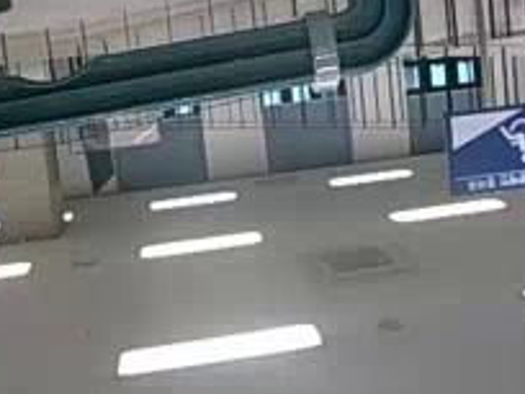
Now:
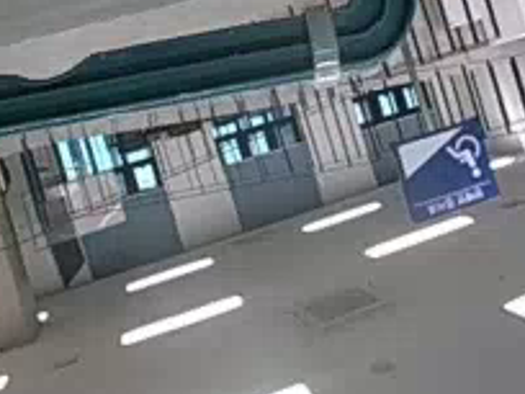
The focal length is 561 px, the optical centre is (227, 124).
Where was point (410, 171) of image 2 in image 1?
[458, 144]
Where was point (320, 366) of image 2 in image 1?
[327, 313]
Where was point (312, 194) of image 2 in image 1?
[345, 149]
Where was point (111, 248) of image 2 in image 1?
[141, 165]
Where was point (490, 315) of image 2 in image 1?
[507, 298]
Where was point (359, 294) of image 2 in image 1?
[377, 254]
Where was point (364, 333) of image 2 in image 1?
[377, 290]
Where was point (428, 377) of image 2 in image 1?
[435, 343]
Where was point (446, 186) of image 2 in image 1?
[492, 166]
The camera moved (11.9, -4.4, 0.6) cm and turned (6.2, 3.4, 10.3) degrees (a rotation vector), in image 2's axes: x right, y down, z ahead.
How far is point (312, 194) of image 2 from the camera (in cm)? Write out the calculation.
In image 1: (345, 149)
Lens distortion: small
Without the rotation = (345, 149) rotated by (-6.2, -3.4, -10.3) degrees = (320, 191)
Disparity in x = 320 − 312 = 8 px, too small to triangulate
Depth ≈ 821.1 cm
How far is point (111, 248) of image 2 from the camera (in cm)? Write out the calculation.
In image 1: (141, 165)
Lens distortion: small
Without the rotation = (141, 165) rotated by (-6.2, -3.4, -10.3) degrees = (120, 245)
Disparity in x = 120 − 111 = 9 px, too small to triangulate
Depth ≈ 781.5 cm
